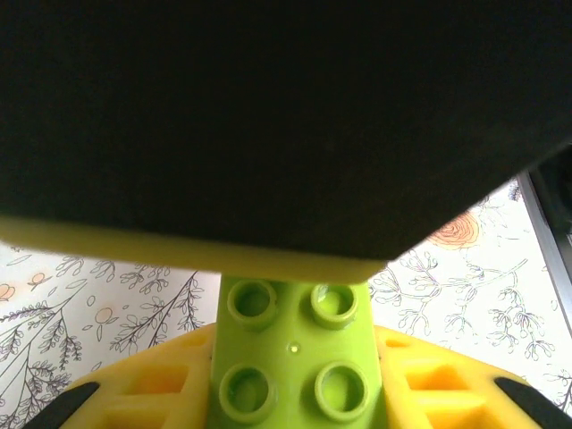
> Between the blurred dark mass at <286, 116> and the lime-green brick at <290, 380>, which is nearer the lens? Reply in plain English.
Of the lime-green brick at <290, 380> and the blurred dark mass at <286, 116>, the one in front from the camera's view is the blurred dark mass.
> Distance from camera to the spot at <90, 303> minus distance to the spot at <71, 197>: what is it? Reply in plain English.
Seen from the camera, the spot at <90, 303> lies further off than the spot at <71, 197> by about 16.8 centimeters.
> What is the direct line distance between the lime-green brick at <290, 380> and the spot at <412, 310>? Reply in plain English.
The direct distance between the lime-green brick at <290, 380> and the spot at <412, 310> works out to 13.6 centimeters.
